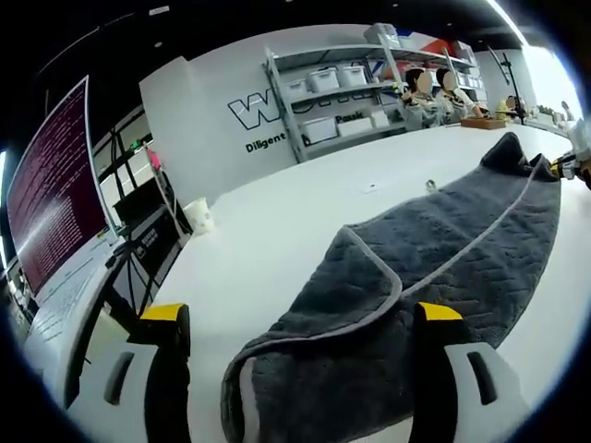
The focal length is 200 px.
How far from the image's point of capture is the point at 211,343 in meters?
0.167

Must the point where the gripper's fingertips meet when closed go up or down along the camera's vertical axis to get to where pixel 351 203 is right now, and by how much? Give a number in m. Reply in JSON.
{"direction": "up", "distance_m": 0.084}

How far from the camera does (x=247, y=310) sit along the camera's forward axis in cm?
20.2

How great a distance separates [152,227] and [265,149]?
5.638 feet

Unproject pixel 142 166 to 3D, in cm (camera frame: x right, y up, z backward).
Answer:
(-266.9, 92.8, -244.6)

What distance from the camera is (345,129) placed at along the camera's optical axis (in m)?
2.123

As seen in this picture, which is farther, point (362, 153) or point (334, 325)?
point (362, 153)

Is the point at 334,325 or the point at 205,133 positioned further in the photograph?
the point at 205,133

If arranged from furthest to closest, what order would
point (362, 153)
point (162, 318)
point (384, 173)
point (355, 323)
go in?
1. point (362, 153)
2. point (384, 173)
3. point (355, 323)
4. point (162, 318)

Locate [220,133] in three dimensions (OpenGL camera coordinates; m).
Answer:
(-1.018, 1.129, -2.196)

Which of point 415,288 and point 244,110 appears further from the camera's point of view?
point 244,110

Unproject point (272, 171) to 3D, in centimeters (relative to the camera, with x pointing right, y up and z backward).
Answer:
(-35.1, 66.2, -253.1)

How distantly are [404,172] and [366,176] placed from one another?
0.337 ft

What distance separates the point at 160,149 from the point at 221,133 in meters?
0.864

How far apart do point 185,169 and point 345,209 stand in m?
2.479

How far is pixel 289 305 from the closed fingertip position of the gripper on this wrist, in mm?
79

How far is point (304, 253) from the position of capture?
270 mm

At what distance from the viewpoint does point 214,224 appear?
0.531 meters

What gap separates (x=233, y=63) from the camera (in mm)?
1867

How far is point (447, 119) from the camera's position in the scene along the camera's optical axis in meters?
1.151

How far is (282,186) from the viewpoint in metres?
0.643

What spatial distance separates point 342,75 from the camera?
173.7 cm

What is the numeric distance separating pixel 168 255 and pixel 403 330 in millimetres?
2405

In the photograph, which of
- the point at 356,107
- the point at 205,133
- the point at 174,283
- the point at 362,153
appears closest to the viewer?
the point at 174,283

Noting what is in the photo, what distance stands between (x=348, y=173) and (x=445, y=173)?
11.09 inches

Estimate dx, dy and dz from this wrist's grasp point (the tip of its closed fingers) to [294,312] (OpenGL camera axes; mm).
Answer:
(-2, -31, -36)

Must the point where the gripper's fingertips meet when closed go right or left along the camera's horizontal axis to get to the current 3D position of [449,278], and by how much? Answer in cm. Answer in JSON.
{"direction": "right", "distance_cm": 13.6}
